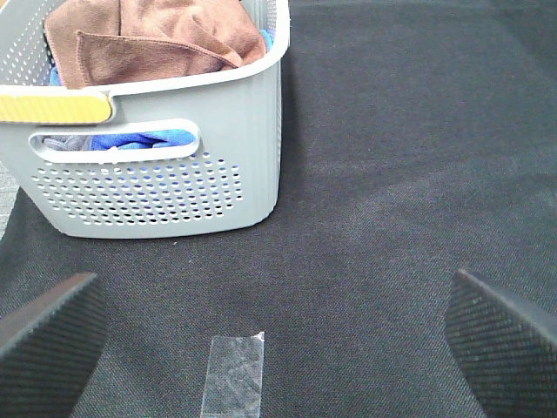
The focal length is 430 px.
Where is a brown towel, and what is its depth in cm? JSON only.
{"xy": [157, 35], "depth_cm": 47.7}
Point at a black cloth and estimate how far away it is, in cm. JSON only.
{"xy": [392, 174], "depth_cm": 47.4}
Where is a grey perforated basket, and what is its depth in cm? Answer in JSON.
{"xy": [174, 183], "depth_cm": 36.2}
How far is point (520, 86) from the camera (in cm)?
56.2
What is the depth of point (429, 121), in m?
0.527
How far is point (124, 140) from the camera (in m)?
0.394
